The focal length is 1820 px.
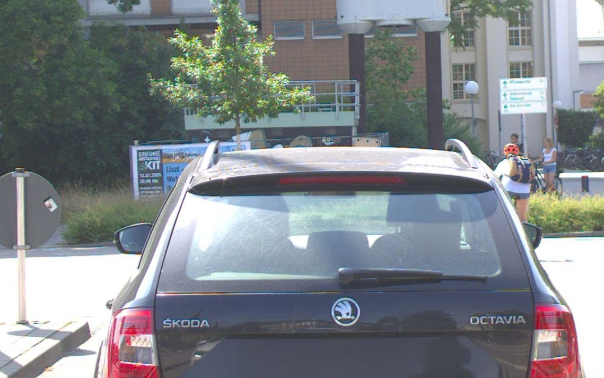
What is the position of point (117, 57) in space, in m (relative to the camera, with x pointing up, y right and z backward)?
(3.81, -5.35, -53.06)

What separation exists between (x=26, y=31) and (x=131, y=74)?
863 cm

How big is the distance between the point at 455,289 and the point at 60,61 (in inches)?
1982

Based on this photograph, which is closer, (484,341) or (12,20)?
(484,341)

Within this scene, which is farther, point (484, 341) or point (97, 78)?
point (97, 78)

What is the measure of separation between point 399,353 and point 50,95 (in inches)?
1844

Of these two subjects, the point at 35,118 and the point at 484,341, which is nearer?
the point at 484,341

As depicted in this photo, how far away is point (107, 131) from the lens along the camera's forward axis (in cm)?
5803

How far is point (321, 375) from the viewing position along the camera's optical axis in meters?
5.56

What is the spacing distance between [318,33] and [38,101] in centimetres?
2810

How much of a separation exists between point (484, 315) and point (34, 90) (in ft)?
153

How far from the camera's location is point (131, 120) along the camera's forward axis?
58194 mm

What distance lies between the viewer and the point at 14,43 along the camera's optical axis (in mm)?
51461

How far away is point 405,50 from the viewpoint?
214 feet

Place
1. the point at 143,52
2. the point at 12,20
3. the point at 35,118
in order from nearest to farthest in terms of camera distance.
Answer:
1. the point at 35,118
2. the point at 12,20
3. the point at 143,52

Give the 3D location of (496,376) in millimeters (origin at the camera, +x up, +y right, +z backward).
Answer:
(-578, 602, -5635)

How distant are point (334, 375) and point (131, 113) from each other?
5300cm

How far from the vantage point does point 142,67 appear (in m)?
59.6

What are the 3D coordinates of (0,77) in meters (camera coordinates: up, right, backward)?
(3.12, -8.52, -51.71)

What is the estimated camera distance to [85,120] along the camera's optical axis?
58.8 metres

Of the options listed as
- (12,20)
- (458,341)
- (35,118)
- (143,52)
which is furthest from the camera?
(143,52)

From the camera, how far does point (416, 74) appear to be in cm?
6500

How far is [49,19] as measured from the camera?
51.2 meters
